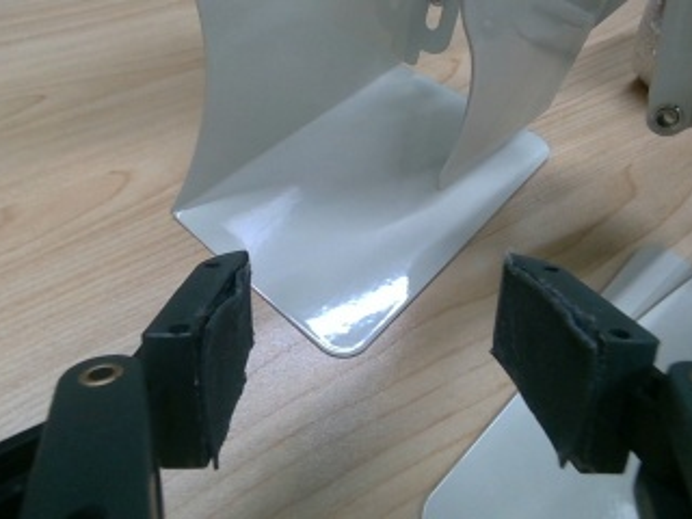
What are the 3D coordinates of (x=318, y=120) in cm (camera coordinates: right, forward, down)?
(-1.2, 20.4, -6.1)

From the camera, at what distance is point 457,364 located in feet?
0.477

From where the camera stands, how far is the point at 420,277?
0.162 metres

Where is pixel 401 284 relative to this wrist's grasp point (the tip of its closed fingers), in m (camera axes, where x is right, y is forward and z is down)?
(0.012, 0.047, 0.002)

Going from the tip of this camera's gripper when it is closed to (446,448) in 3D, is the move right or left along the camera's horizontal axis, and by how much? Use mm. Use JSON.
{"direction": "right", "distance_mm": 22}

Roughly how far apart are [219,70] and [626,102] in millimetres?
192

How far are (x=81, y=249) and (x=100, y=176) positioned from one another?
0.035 meters

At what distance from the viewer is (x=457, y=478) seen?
0.416ft

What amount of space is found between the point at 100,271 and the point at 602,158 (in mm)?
204

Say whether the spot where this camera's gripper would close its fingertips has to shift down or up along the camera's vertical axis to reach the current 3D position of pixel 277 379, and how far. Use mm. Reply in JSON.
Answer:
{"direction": "down", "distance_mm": 29}

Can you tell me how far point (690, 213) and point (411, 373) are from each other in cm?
13.7

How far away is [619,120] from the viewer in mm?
220

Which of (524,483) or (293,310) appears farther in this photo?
(293,310)

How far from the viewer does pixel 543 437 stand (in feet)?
0.443

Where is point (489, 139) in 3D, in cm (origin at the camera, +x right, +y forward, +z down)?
(5.5, 18.0, -4.6)

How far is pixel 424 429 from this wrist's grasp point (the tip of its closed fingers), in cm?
4.9

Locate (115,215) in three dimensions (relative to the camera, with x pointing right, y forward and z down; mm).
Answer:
(-83, 166, -16)

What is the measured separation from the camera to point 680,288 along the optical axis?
0.169 meters

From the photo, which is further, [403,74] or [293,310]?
[403,74]

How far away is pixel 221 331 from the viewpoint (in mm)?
76

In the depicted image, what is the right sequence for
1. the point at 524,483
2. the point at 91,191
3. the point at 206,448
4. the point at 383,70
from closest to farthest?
the point at 206,448
the point at 524,483
the point at 91,191
the point at 383,70

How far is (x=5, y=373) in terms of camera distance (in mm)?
131

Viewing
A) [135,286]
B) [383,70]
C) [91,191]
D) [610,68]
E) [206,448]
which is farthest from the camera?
[610,68]

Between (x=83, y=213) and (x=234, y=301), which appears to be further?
(x=83, y=213)

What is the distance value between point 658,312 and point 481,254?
0.062 metres

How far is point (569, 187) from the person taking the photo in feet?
0.634

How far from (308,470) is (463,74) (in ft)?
0.639
